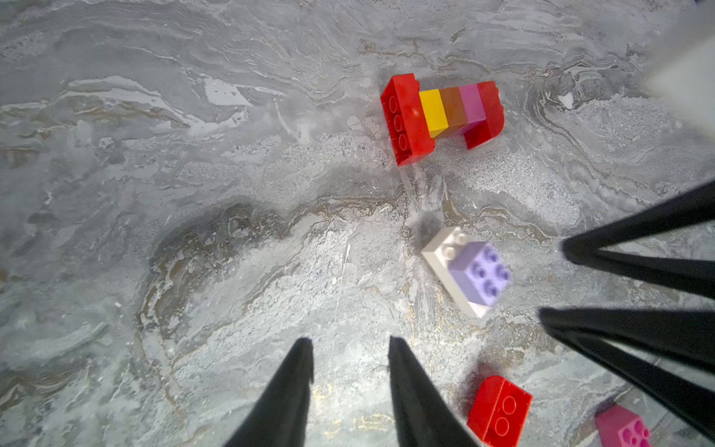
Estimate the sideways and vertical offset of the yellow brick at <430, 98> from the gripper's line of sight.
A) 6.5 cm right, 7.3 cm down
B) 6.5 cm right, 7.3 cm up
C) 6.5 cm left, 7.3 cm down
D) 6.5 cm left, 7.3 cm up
B
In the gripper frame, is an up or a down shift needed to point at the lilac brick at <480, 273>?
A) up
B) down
B
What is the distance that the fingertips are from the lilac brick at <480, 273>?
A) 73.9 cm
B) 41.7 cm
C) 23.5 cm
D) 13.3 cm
D
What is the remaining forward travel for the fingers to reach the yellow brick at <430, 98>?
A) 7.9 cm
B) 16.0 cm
B
